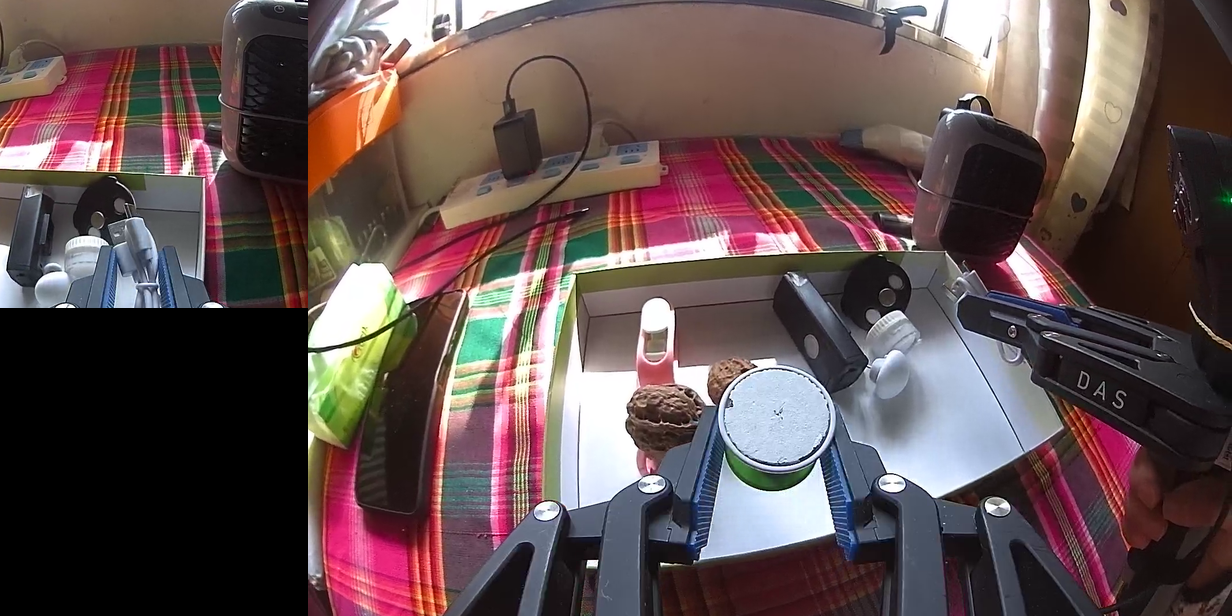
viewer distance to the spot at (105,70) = 0.398 m
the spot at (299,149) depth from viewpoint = 0.177 m
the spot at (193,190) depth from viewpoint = 0.179 m
